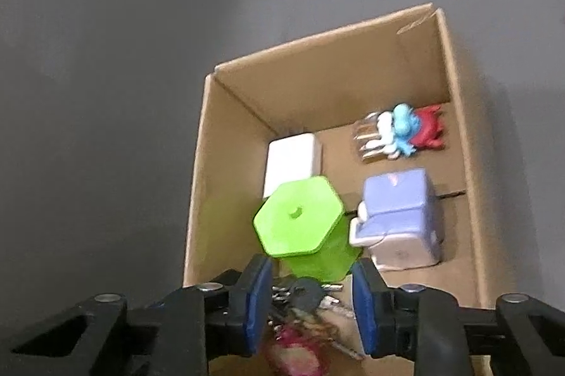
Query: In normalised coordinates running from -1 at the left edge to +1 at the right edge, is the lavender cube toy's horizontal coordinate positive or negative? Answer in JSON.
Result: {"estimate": "positive"}
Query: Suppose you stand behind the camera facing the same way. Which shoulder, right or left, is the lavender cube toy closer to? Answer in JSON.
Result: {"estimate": "right"}
